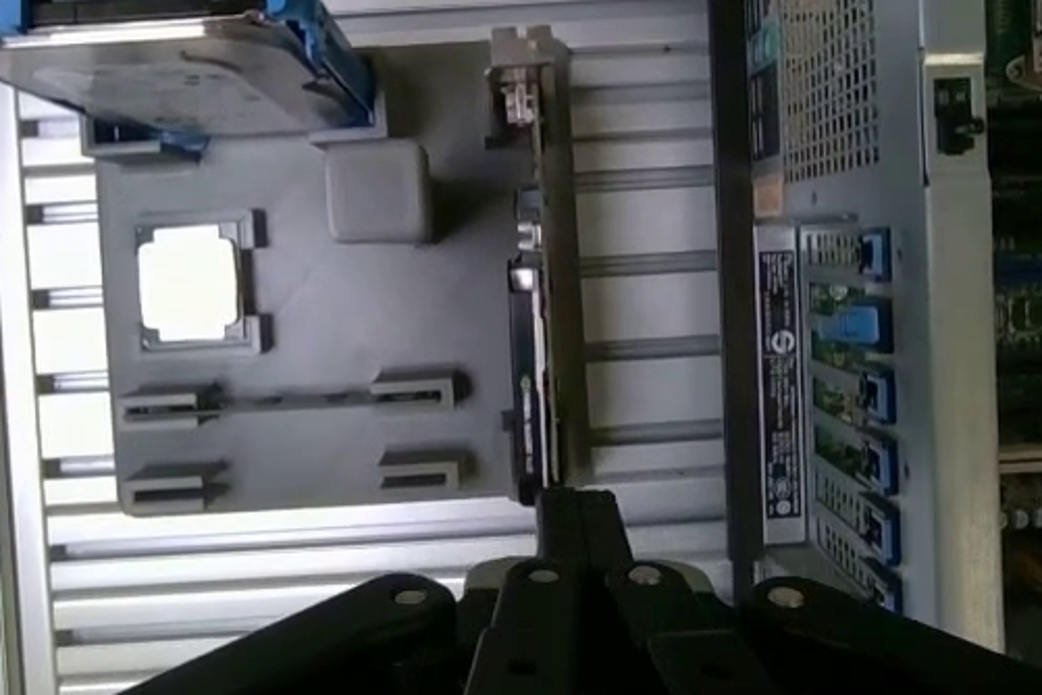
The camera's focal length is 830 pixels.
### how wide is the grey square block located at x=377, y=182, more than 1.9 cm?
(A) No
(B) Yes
(B) Yes

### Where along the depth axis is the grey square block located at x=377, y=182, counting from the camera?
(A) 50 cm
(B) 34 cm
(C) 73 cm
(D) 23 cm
(D) 23 cm

